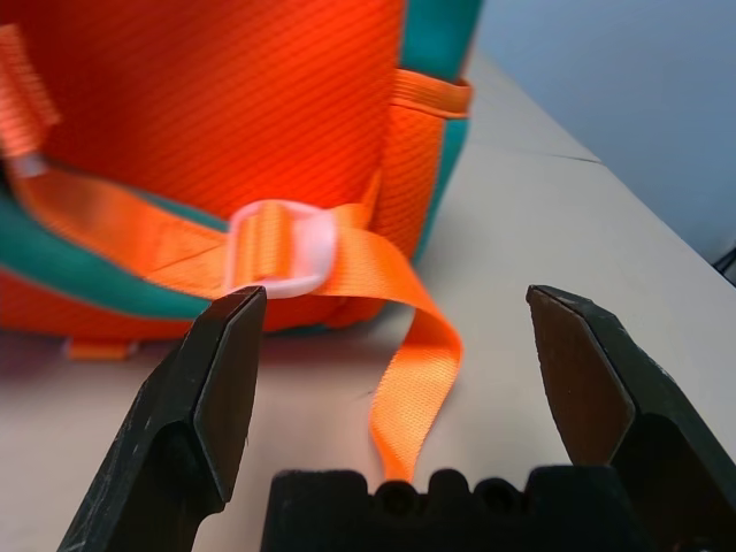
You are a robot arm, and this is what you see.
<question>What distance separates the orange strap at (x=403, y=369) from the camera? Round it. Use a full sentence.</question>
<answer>From the viewpoint of this photo, the orange strap at (x=403, y=369) is 7 inches away.</answer>
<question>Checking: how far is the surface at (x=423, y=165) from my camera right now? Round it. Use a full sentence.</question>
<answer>The depth of the surface at (x=423, y=165) is 7 inches.</answer>
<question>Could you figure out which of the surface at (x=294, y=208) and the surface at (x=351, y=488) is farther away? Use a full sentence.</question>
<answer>Comparing the surface at (x=294, y=208) with the surface at (x=351, y=488), the object at greater depth is the surface at (x=294, y=208).</answer>
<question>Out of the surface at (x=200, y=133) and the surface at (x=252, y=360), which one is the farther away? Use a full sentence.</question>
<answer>When the surface at (x=200, y=133) and the surface at (x=252, y=360) are compared by camera distance, the farther is the surface at (x=200, y=133).</answer>
